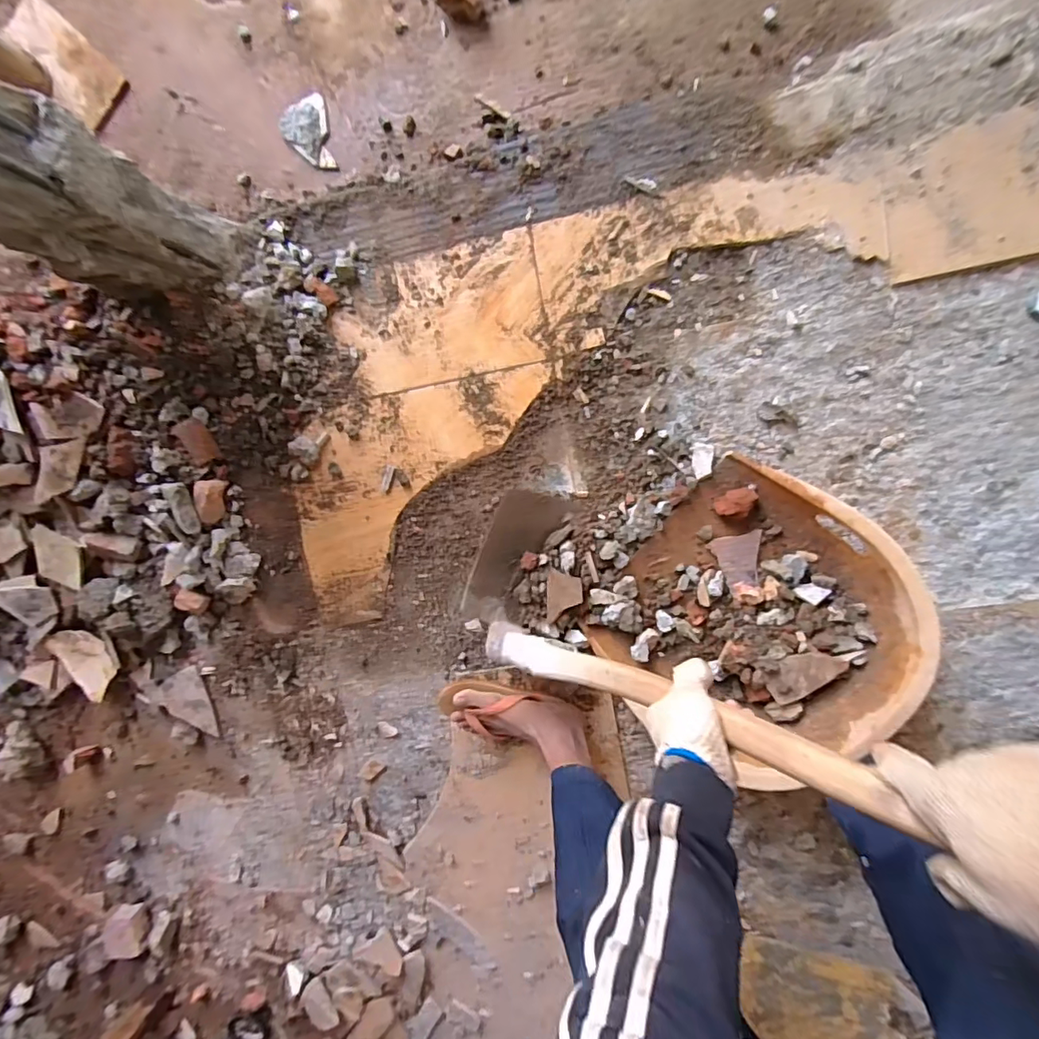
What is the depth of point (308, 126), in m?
0.875
